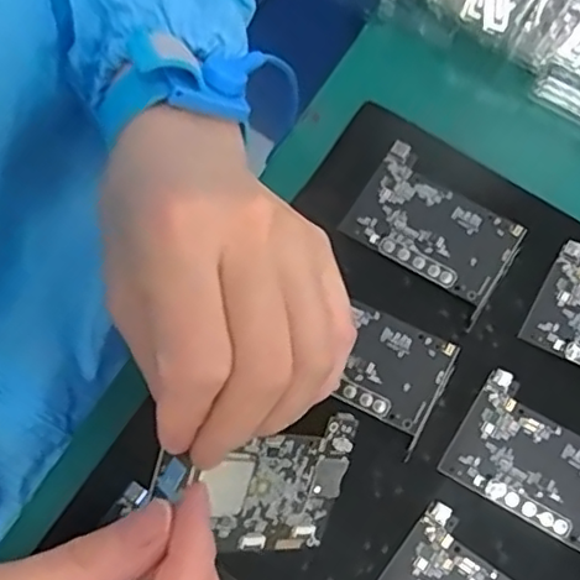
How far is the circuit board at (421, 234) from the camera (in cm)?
36.0
